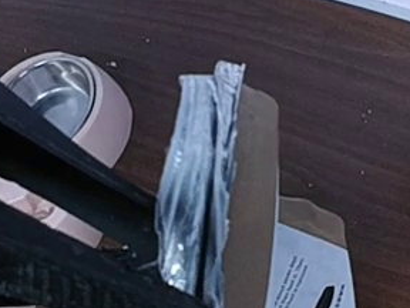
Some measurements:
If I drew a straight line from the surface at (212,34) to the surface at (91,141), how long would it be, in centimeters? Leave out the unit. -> 19.3
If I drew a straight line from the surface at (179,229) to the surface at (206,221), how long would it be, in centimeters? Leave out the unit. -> 0.6
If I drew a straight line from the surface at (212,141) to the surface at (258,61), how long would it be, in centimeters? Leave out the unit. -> 40.6
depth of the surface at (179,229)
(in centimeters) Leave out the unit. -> 10.2
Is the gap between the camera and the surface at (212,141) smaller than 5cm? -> No
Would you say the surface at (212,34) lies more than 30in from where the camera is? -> No
